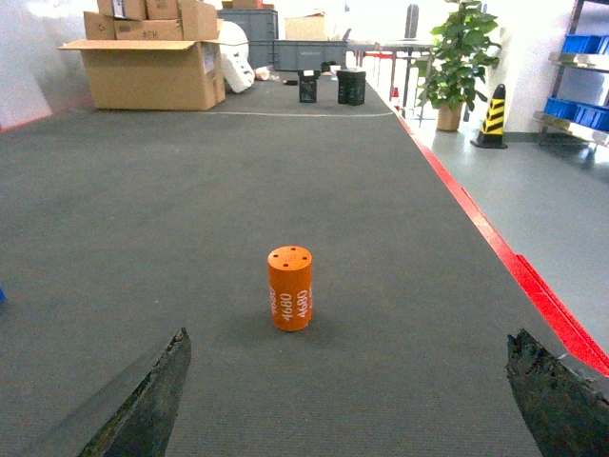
the orange cap at [290, 288] depth (from camera): 37.3 centimetres
the spot at [258, 280] z-depth: 48.2 centimetres
estimated 3D distance, the spot at [64, 190] to the orange cap at [290, 288]: 61.8 centimetres
